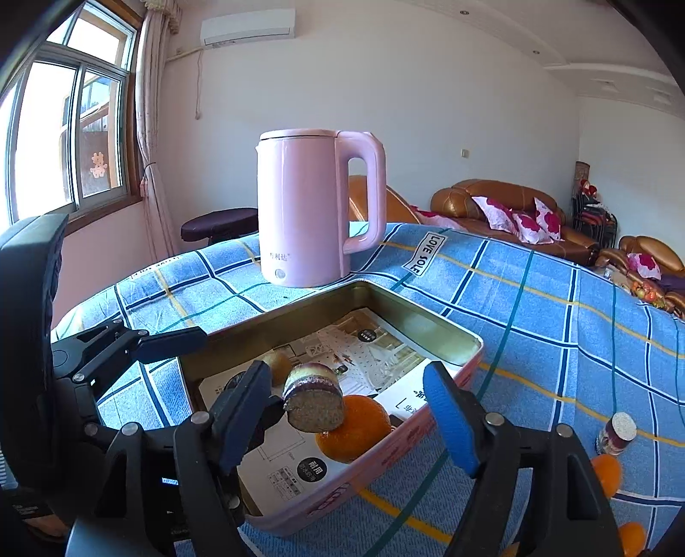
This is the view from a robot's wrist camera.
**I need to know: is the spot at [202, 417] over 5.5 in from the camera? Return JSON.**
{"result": false}

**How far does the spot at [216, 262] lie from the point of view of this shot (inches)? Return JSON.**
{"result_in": 15.3}

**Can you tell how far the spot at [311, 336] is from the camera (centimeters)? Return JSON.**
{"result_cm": 26.3}

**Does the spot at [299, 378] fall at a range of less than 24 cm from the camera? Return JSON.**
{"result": true}

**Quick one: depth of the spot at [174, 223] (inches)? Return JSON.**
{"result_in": 73.5}

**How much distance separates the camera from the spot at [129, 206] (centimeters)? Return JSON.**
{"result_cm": 131.6}

